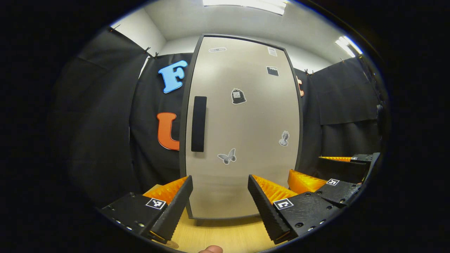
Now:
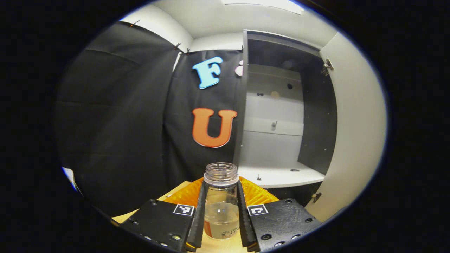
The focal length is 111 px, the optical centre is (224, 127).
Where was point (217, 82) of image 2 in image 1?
[180, 86]
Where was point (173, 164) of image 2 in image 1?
[143, 169]
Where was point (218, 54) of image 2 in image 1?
[184, 58]
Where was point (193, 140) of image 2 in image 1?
[158, 144]
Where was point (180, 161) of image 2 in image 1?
[149, 166]
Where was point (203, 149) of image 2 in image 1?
[168, 153]
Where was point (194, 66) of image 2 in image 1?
[160, 71]
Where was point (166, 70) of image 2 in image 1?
[133, 75]
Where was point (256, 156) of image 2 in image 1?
hidden
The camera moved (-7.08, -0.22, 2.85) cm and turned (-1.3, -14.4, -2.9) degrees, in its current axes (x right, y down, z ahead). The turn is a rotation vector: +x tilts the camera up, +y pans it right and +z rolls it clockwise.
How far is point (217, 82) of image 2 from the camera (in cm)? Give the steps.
Match in image 1: (180, 86)
Lens distortion: too large to triangulate
Estimated depth ≈ 75.9 cm
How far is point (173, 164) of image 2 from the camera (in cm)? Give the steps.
Match in image 1: (143, 169)
Lens distortion: too large to triangulate
Estimated depth ≈ 76.2 cm
